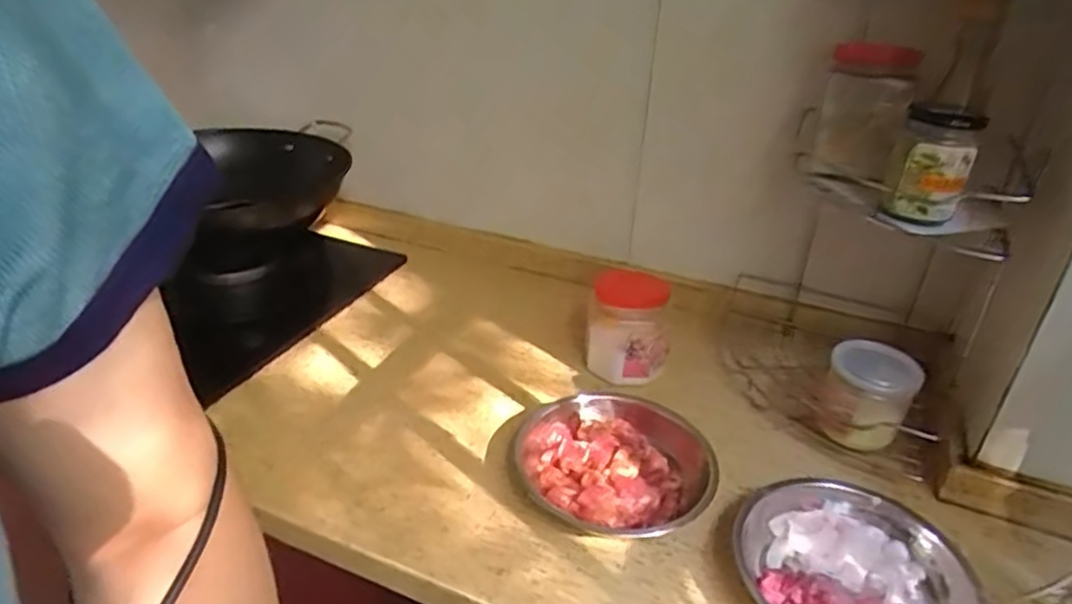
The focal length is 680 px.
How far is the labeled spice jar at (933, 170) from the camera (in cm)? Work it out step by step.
Opposite edges: (952, 104), (912, 223)
Actual size ~ 11.7 cm
Apparent size = sqrt((952 - 912)**2 + (223 - 104)**2) = 126 px
Distance from the camera = focal length * actual size / apparent size = 680 * 11.7 / 126 = 63.1 cm
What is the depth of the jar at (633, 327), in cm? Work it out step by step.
Opposite edges: (627, 269), (627, 385)
Actual size ~ 14.4 cm
Apparent size = 385 - 269 = 116 px
Distance from the camera = focal length * actual size / apparent size = 680 * 14.4 / 116 = 84.4 cm
